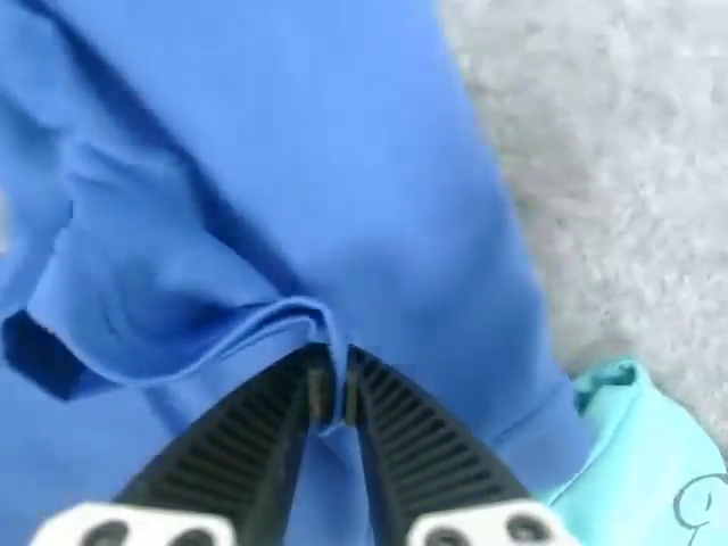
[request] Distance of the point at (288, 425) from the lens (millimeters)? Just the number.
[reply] 99
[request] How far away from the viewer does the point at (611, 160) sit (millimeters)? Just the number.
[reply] 192
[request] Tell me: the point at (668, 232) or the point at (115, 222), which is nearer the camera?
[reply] point at (115, 222)
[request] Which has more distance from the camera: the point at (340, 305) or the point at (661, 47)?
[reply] point at (661, 47)
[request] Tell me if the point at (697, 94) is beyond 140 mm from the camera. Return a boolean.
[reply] True
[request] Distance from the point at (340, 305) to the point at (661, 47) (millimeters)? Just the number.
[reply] 153
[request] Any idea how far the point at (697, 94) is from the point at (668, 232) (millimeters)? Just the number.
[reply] 54
